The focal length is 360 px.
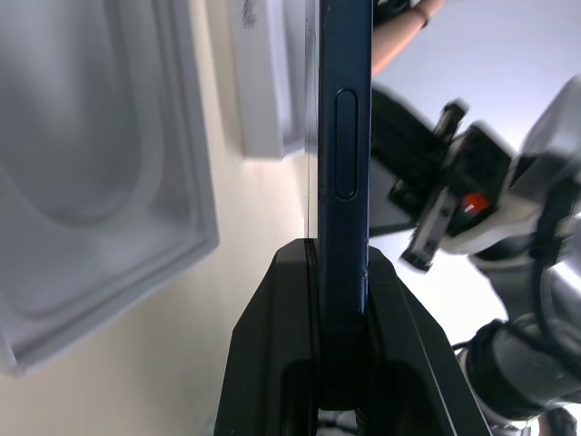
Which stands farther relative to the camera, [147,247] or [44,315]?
[147,247]

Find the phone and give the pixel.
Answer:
(342,136)

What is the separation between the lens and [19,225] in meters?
0.097

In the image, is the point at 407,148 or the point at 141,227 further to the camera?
the point at 407,148

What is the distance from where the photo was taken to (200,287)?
18.4cm

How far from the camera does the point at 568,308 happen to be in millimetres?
215

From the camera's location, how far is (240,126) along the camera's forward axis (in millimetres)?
218

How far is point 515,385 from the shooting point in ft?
0.789

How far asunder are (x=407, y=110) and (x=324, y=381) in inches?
6.61

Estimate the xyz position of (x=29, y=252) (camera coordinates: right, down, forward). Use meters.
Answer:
(-0.074, 0.009, 0.100)

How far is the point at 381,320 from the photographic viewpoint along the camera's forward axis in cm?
6.4

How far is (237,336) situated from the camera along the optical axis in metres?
0.063

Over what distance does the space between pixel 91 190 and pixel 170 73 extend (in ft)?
0.198

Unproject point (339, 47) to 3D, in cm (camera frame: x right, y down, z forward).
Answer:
(0.8, -3.0, 6.1)

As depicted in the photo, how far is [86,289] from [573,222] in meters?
0.181

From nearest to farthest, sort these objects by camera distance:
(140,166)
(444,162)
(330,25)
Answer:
(330,25)
(140,166)
(444,162)

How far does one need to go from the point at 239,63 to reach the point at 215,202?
8.3 cm

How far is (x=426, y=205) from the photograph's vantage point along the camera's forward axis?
0.185 metres
